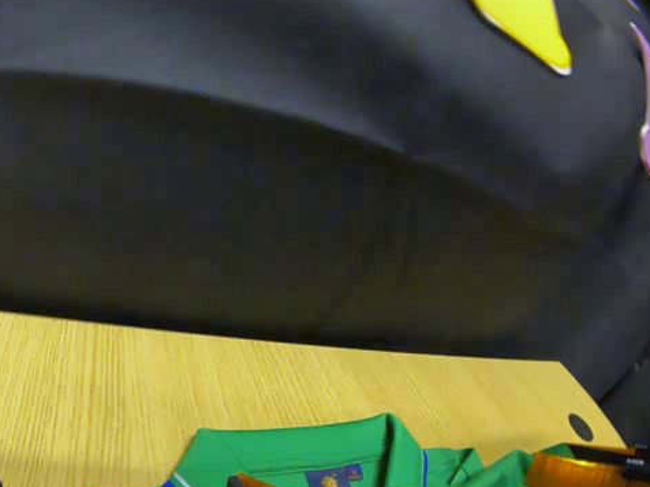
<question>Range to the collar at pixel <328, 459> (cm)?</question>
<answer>22.3 cm</answer>
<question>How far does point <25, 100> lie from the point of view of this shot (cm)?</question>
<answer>18.3 cm</answer>
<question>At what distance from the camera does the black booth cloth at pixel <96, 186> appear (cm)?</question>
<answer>22.4 cm</answer>
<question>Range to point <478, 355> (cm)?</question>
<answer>51.7 cm</answer>
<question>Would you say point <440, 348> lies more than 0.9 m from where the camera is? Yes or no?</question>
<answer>no</answer>
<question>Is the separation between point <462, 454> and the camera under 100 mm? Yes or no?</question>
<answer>no</answer>
